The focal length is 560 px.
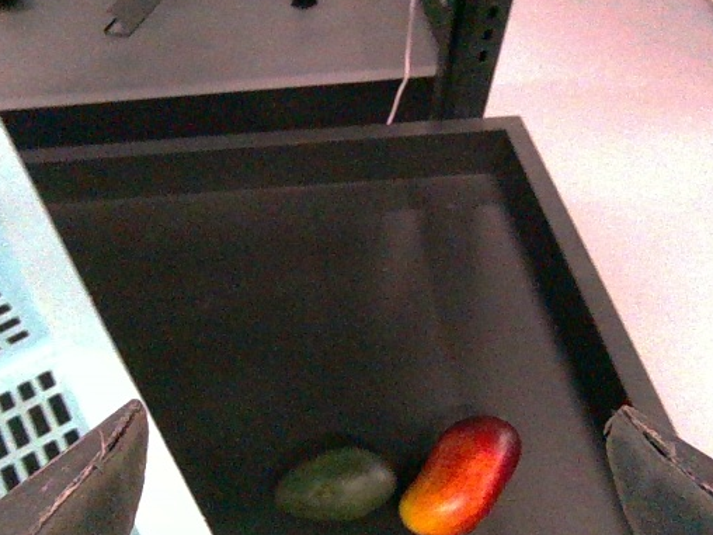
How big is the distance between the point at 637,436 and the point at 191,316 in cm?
55.6

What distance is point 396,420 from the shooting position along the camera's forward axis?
52.1 centimetres

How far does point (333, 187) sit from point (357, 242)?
10.3 cm

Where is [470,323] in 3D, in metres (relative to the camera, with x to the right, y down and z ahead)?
(0.122, 0.061, 0.604)

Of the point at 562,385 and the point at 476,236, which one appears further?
the point at 476,236

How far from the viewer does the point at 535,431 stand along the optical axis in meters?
0.518

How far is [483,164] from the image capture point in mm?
755

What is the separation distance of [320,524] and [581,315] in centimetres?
31.7

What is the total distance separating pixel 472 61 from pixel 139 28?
650mm

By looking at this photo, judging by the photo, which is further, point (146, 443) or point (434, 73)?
point (434, 73)

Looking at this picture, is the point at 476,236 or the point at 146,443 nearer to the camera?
the point at 146,443

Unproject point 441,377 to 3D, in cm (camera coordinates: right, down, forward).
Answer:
(8.4, 11.0, 55.7)

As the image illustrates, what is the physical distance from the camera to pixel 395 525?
45.6 centimetres

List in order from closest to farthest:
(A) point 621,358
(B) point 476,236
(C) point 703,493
(C) point 703,493 → (A) point 621,358 → (B) point 476,236

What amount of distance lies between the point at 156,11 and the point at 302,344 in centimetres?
80.2

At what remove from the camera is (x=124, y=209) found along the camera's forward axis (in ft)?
2.311

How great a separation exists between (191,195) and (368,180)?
23.2cm

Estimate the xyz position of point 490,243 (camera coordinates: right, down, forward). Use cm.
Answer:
(16.1, -2.8, 68.3)

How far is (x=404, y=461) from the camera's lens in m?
0.494

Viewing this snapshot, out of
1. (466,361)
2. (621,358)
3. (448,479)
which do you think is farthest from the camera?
(466,361)

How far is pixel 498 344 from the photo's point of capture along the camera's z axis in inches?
23.07

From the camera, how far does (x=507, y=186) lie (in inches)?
28.54

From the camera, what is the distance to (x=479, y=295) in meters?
0.630
